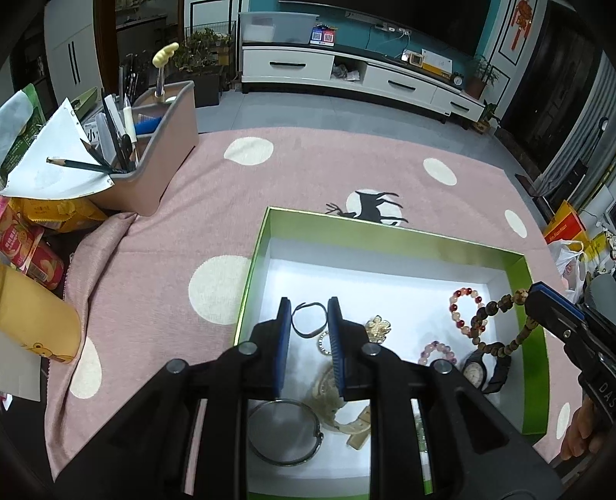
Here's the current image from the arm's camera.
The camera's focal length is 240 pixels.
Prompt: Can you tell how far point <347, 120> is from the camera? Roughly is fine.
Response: 1.32 metres

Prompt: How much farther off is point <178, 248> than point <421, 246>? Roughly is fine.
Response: 0.03 metres

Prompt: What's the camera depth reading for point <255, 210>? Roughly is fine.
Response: 0.26 metres

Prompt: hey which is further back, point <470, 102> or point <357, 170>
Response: point <470, 102>

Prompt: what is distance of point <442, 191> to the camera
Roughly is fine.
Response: 0.33 metres

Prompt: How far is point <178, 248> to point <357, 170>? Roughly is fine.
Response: 0.25 metres

